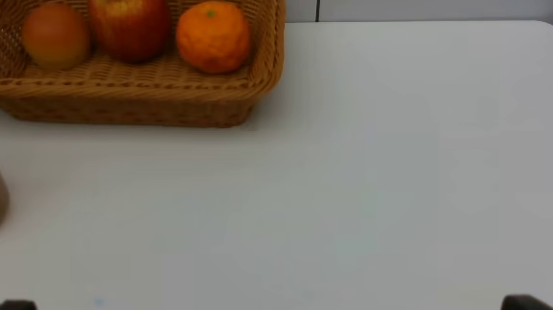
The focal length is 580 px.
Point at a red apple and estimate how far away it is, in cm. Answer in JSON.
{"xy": [126, 7], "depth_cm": 56.7}
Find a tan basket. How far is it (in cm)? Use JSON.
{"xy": [161, 91], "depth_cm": 50.2}
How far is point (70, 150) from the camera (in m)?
0.54
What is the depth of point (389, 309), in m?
0.43
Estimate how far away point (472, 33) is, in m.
0.67
